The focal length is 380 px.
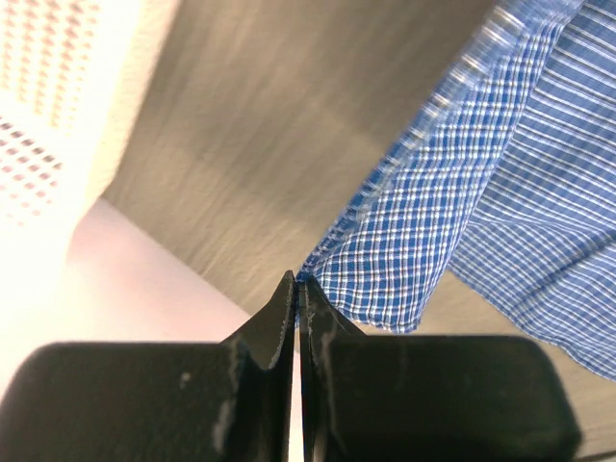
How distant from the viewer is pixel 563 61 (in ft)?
0.590

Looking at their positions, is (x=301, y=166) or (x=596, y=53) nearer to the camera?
(x=596, y=53)

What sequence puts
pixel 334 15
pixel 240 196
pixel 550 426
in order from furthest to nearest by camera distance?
pixel 240 196 → pixel 334 15 → pixel 550 426

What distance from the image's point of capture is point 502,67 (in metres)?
0.173

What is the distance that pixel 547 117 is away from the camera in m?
0.195

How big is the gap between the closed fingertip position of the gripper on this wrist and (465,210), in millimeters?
100

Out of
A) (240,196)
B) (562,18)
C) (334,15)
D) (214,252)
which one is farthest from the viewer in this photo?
(214,252)

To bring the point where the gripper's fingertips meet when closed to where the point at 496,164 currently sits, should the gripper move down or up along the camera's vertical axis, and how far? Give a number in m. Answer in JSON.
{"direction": "up", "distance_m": 0.054}

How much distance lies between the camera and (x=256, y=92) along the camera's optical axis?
0.811 ft

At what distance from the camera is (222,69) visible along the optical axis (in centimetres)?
24.6

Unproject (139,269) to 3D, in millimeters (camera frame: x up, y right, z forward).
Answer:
(-34, -157, 348)

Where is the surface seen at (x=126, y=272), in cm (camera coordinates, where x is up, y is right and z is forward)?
(-3.6, -16.6, 34.1)

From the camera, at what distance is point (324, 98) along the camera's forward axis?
0.773 feet

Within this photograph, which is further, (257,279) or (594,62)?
(257,279)

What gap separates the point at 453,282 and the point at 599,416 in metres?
0.174

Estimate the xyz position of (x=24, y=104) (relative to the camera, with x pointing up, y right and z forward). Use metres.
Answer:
(0.108, -0.238, 0.312)

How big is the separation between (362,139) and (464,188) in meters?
0.078

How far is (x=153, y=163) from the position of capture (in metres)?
0.308

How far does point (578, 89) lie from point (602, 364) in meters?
0.208

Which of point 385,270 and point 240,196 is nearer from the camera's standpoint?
point 385,270

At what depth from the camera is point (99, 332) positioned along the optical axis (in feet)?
0.990

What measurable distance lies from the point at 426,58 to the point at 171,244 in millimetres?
267

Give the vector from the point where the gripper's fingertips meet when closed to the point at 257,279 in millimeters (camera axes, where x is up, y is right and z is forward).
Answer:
(-24, -43, 193)

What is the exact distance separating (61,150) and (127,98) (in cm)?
13.1

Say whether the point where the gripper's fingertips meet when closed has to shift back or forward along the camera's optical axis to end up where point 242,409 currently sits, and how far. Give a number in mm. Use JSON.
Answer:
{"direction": "back", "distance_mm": 114}

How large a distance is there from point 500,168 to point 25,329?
34.2cm

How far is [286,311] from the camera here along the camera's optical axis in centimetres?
10.1
